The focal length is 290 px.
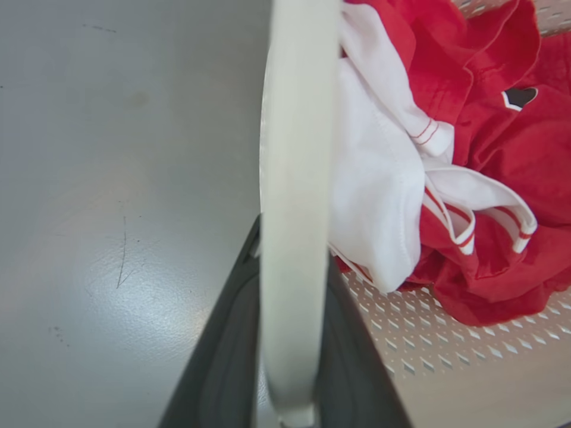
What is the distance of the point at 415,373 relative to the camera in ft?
0.52

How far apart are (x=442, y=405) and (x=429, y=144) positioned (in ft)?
0.42

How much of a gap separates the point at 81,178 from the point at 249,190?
0.11 m

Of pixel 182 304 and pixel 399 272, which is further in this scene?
pixel 182 304

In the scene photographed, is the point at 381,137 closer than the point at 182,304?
Yes

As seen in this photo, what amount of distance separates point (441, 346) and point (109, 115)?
24.0cm

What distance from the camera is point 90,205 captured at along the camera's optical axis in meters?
0.18

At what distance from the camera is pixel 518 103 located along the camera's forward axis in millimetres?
179

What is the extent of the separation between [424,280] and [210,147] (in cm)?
15.6

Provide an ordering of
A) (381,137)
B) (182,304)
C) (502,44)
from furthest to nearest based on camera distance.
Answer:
(182,304) > (502,44) > (381,137)

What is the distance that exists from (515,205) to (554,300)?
4.33 inches

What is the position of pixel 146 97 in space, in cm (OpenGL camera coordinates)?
(-8.5, 7.1, -17.0)

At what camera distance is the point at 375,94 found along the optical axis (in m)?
0.13

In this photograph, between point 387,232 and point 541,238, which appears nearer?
point 387,232

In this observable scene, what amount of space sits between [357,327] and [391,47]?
12.2cm

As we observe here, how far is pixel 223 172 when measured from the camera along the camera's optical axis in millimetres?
195

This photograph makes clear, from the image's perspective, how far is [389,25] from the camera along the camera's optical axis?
0.427 ft

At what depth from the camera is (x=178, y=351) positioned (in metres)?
0.23

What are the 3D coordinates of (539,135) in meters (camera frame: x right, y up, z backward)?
(0.163, 0.050, -0.184)

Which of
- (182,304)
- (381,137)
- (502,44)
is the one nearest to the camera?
(381,137)

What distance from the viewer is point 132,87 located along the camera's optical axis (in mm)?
167

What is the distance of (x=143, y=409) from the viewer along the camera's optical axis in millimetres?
233

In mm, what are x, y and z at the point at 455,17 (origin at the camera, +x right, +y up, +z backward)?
(89, 103, -149)
